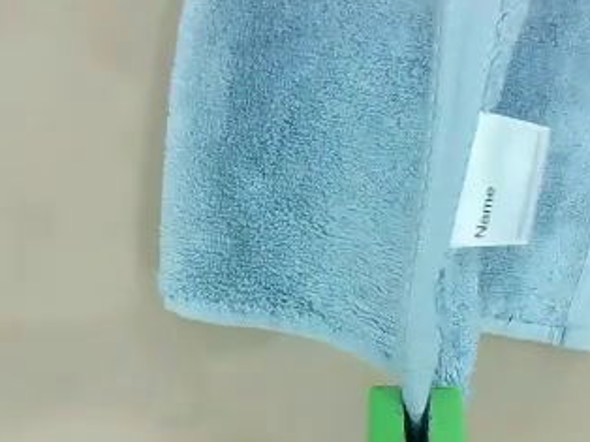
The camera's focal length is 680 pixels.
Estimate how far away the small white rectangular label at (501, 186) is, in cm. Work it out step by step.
Actual size ≈ 4.6 cm
Edge pixels: (488, 246), (516, 120)
Apparent size = √((516 - 488)² + (246 - 120)²) = 129 px
Distance from the camera = focal length · actual size / apparent size = 680 · 4.6 / 129 = 24.2 cm
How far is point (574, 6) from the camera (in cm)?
22.7
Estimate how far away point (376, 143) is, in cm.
21.1
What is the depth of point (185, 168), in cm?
22.2
